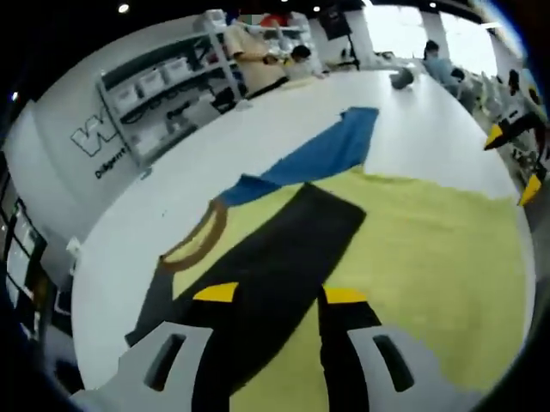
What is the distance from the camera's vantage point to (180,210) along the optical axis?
11.93 inches

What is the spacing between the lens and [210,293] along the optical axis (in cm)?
9.2

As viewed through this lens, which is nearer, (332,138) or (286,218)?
(286,218)

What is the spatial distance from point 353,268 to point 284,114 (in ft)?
1.717

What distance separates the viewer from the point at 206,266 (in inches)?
7.33

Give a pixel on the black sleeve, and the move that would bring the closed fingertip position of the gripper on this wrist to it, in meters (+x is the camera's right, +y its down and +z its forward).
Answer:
(284,257), offset (0.008, -0.001, 0.042)

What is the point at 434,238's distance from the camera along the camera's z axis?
0.415ft

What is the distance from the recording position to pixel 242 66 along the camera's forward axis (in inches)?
44.07

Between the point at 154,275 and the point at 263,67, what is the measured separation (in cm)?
148.1

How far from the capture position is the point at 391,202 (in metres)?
0.175

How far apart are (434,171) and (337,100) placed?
0.451 metres

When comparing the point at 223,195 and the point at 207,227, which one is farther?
the point at 223,195

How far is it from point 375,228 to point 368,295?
68 millimetres

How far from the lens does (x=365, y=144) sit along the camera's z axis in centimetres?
27.2

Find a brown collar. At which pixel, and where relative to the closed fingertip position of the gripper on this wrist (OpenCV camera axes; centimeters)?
(198, 240), offset (-10.3, -0.4, 9.6)

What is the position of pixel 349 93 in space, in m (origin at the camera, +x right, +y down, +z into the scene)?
(0.268, -0.425, 0.565)

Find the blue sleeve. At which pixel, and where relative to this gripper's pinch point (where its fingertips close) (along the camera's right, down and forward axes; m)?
(330, 149), offset (0.086, -0.140, 0.153)

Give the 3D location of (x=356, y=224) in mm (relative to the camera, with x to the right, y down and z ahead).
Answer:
(77, 19, 170)

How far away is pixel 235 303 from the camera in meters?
0.090

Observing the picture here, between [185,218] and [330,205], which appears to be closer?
[330,205]
